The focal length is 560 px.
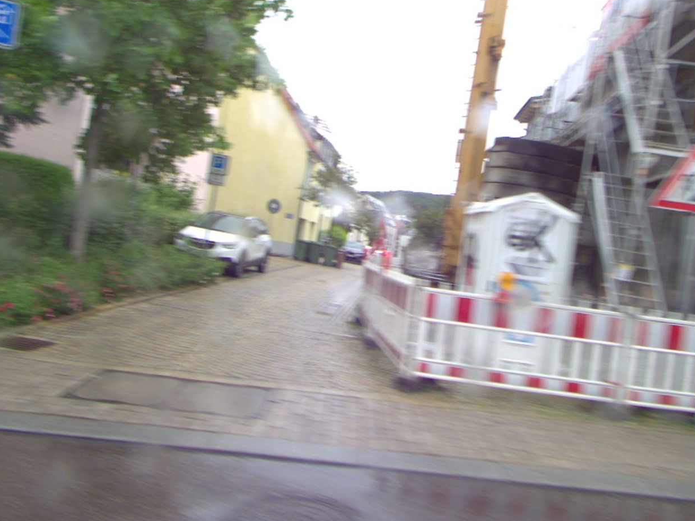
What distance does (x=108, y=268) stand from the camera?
881 cm

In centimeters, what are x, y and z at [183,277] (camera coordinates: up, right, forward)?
(-31, -315, 1091)

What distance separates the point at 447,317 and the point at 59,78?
237 inches

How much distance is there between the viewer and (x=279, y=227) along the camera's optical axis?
100 ft

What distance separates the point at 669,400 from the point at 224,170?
958cm

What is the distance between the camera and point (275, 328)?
855 cm

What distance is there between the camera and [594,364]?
8.79 meters

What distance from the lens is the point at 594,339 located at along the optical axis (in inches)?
221

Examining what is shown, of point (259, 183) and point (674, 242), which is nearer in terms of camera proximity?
point (674, 242)

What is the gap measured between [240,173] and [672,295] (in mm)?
24538

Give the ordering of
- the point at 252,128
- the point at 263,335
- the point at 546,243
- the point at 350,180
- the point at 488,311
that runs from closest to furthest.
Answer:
the point at 488,311 < the point at 546,243 < the point at 263,335 < the point at 350,180 < the point at 252,128

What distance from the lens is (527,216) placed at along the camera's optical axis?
661 centimetres

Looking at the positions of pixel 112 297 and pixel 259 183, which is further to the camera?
pixel 259 183

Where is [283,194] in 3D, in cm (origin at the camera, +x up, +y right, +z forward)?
(347, -346, 3051)

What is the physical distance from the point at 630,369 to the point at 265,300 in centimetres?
685

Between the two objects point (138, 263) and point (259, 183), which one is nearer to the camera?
point (138, 263)

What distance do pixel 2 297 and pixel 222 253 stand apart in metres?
7.77

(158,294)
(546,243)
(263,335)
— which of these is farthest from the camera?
(158,294)

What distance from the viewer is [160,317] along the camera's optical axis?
8.12 metres

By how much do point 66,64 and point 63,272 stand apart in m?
2.76

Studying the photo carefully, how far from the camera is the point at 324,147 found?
3577cm

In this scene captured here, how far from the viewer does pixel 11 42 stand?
5629 millimetres

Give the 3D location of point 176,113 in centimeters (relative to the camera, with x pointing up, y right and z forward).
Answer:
(246, -297, 981)
